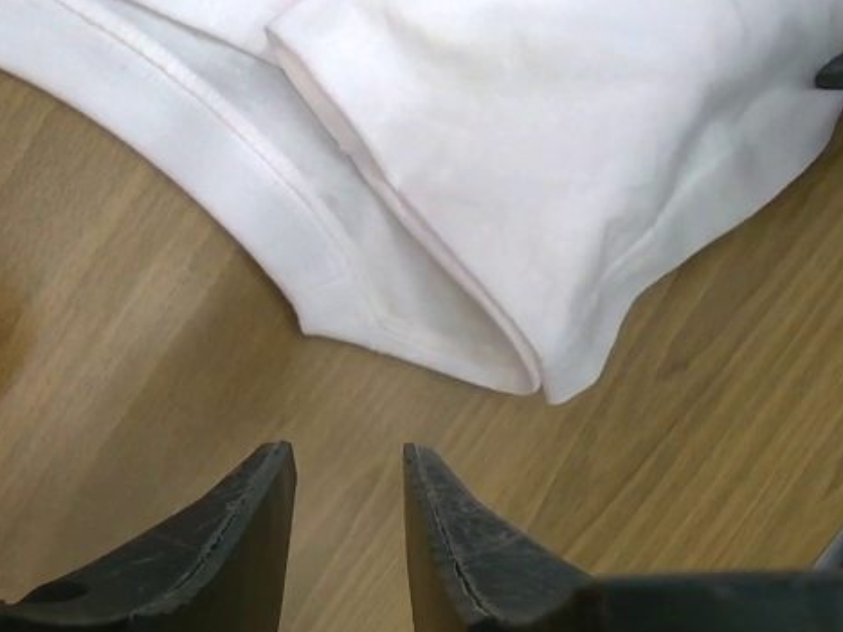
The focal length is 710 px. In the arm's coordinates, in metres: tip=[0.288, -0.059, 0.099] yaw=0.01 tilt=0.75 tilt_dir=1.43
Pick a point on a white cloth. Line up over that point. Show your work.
White cloth: at (562, 110)
Going straight down, the gripper lands at: (319, 390)
Error right in the picture ≈ 0.074 m
Error up in the picture ≈ 0.087 m
Picture right, in the arm's axes = (cos(yaw), sin(yaw)) = (cos(0.01), sin(0.01)) = (1.000, 0.010)
Picture up, in the arm's axes = (-sin(yaw), cos(yaw)) = (-0.010, 1.000)
Move = error right × picture right + error up × picture up = 0.074 × (1.000, 0.010) + 0.087 × (-0.010, 1.000) = (0.073, 0.088) m
Target = tip + move = (0.288, -0.059) + (0.073, 0.088) = (0.361, 0.029) m
Distance to move = √(0.073² + 0.088²) = 0.114 m
Lined up before moving (within 0.02 m)? 0.114 ≥ 0.02, so no
